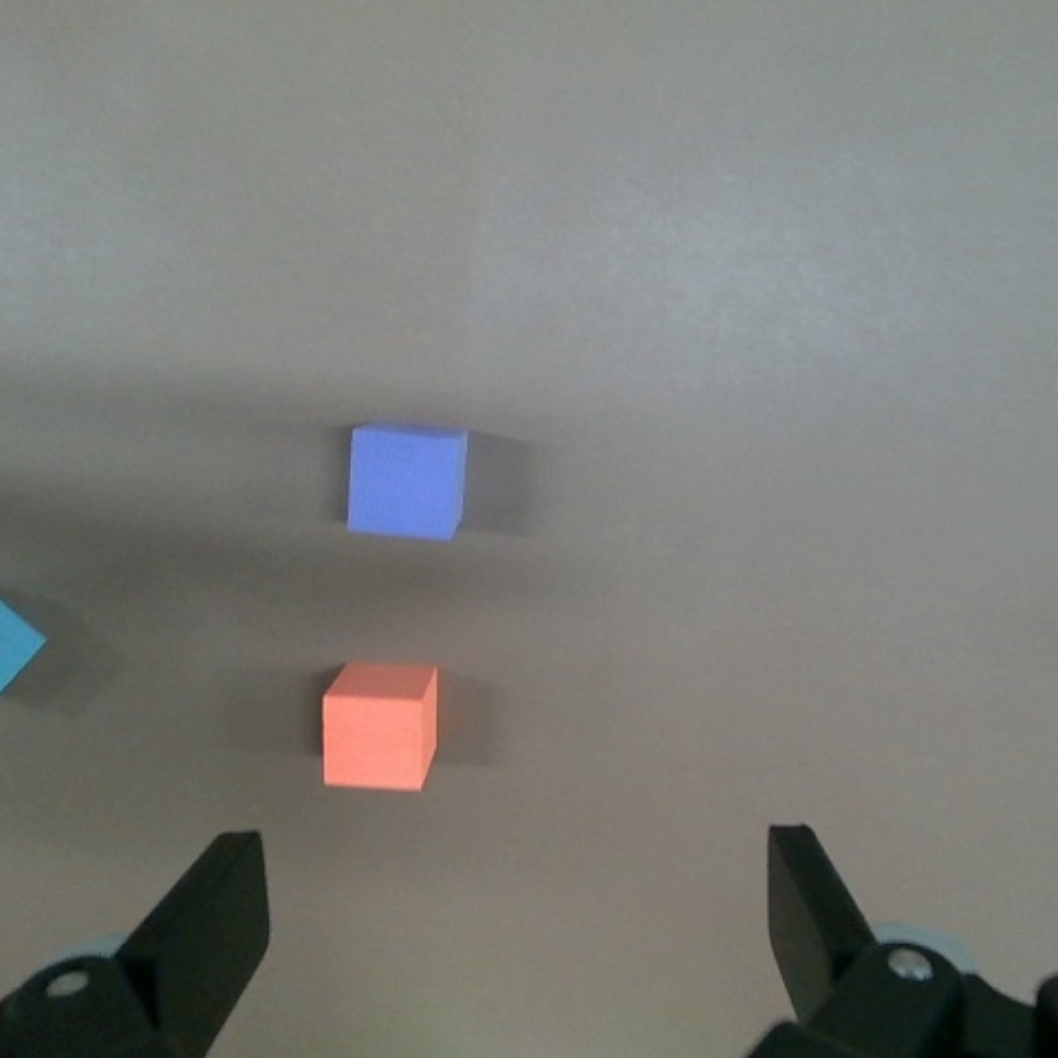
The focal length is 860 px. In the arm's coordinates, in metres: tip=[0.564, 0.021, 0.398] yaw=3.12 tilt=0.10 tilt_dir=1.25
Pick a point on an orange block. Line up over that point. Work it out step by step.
Orange block: at (380, 706)
Spot straight below the gripper: (568, 496)
Error right in the picture ≈ -0.117 m
Error up in the picture ≈ -0.122 m
Picture right, in the arm's axes = (cos(yaw), sin(yaw)) = (cos(3.12), sin(3.12)) = (-1.000, 0.022)
Picture up, in the arm's axes = (-sin(yaw), cos(yaw)) = (-0.022, -1.000)
Move = error right × picture right + error up × picture up = -0.117 × (-1.000, 0.022) + (-0.122) × (-0.022, -1.000) = (0.120, 0.119) m
Target = tip + move = (0.564, 0.021) + (0.120, 0.119) = (0.684, 0.140) m
Distance to move = √(0.120² + 0.119²) = 0.169 m
Already lined up (within 0.02 m)? 0.169 ≥ 0.02, so no
